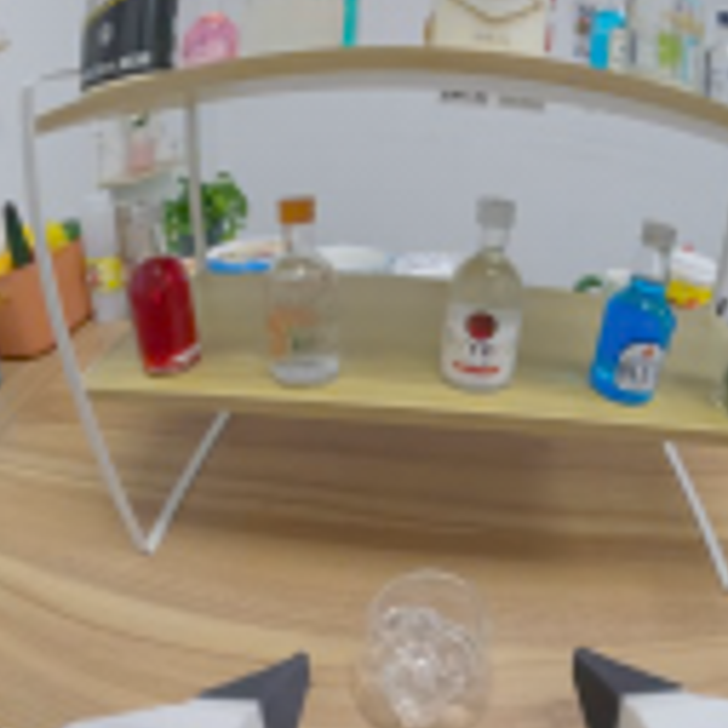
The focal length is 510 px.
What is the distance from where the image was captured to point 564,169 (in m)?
1.810

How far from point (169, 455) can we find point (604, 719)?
461 mm

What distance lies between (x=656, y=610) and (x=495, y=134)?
74.59 inches

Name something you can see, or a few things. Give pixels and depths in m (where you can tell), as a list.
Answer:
- glass (421,656)
- shelf (421,364): 0.289 m
- matt wood-grain table (220,593): 0.329 m

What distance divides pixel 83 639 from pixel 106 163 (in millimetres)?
1392

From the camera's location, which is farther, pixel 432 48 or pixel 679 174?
pixel 679 174

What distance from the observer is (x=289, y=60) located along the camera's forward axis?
0.177 meters

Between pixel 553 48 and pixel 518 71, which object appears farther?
pixel 553 48

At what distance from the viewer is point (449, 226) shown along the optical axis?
2.022 metres

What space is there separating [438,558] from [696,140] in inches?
83.84

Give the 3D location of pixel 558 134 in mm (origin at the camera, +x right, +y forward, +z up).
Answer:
(737, 1746, 943)

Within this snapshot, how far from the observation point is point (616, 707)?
0.256ft

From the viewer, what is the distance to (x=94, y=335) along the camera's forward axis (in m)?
0.736

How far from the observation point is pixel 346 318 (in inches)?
13.64

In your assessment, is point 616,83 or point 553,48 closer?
point 616,83

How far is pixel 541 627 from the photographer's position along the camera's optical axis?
292mm

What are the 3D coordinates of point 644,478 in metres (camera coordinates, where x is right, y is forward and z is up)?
(0.268, 0.419, -0.106)

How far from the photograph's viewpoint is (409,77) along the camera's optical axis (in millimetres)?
213
